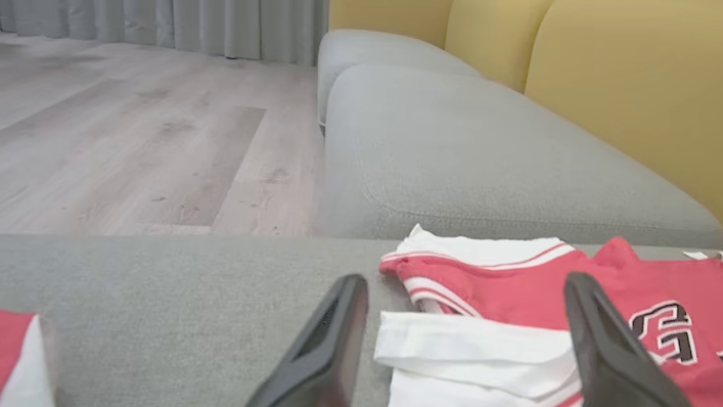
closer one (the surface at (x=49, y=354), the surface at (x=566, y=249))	the surface at (x=49, y=354)
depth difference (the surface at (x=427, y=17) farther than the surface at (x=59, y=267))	2.295 m
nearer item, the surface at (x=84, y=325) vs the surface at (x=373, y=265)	the surface at (x=84, y=325)
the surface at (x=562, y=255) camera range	0.373 m
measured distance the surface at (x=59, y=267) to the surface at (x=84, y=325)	0.084 m
